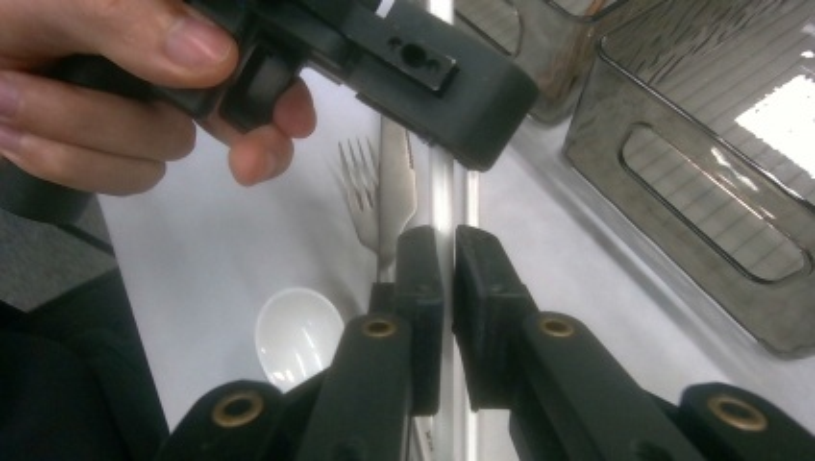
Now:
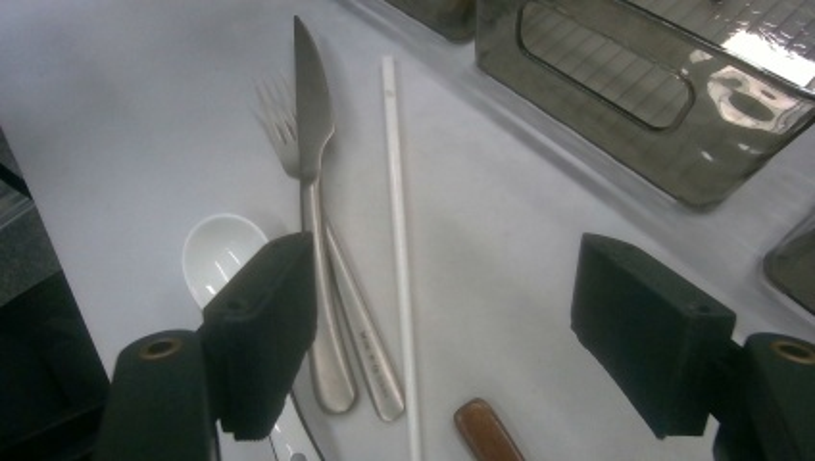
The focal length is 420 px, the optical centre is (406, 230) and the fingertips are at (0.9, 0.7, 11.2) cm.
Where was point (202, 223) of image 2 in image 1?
[277, 296]
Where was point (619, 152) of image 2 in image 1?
[701, 277]
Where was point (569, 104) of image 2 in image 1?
[655, 217]
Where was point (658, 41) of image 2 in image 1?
[775, 201]
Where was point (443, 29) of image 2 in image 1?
[532, 110]
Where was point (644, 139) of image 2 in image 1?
[731, 271]
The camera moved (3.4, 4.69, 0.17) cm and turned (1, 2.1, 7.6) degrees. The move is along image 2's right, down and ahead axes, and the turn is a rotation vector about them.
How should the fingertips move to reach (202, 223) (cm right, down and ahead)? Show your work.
Same point in image 1: (277, 296)
Lens distortion: small
Corrected for the turn = (277, 296) rotated by (-1, -2.1, -7.6) degrees = (270, 322)
Shift in y = 322 - 223 = 99 px
Pixels from centre = 322 - 230 = 92 px
Depth = (focal length · move down - pixels from centre · move ahead) / shift = (420 · 4.69 - 92 · 0.17) / 99 = (1969.8 - 15.64) / 99 = 1954.16 / 99 = 19.7 cm
Right of the camera = (x - centre x) · depth / focal length = (202 - 406) · 19.7 / 420 = -9.6 cm
Down from the camera = (y - centre y) · depth / focal length = (223 - 230) · 19.7 / 420 = -0.3 cm
Offset = (right, down, depth) - fingertips = (-9.6, -0.3, 19.7) - (0.9, 0.7, 11.2) = (-10.5, -1.0, 8.5) cm
Between the fingers? no
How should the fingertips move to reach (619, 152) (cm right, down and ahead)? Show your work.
Same point in image 1: (701, 277)
Lens distortion: small
Corrected for the turn = (701, 277) rotated by (-1, -2.1, -7.6) degrees = (683, 246)
Shift in y = 246 - 152 = 94 px
Pixels from centre = 246 - 230 = 16 px
Depth = (focal length · move down - pixels from centre · move ahead) / shift = (420 · 4.69 - 16 · 0.17) / 94 = (1969.8 - 2.72) / 94 = 1967.08 / 94 = 20.9 cm
Right of the camera = (x - centre x) · depth / focal length = (619 - 406) · 20.9 / 420 = 10.6 cm
Down from the camera = (y - centre y) · depth / focal length = (152 - 230) · 20.9 / 420 = -3.9 cm
Offset = (right, down, depth) - fingertips = (10.6, -3.9, 20.9) - (0.9, 0.7, 11.2) = (9.7, -4.6, 9.7) cm
Between the fingers? no
